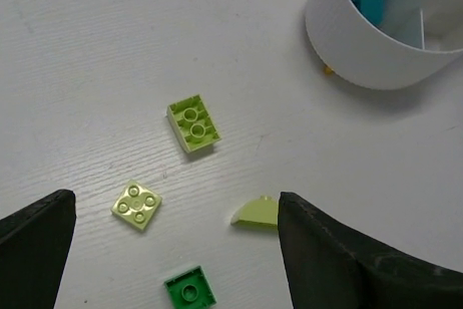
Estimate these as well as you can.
| camera depth of the dark green lego at (190, 293) (millimeters) | 315 |
| the dark green lego at (190, 293) L-R distance from jaws (millimeters) | right by 7 |
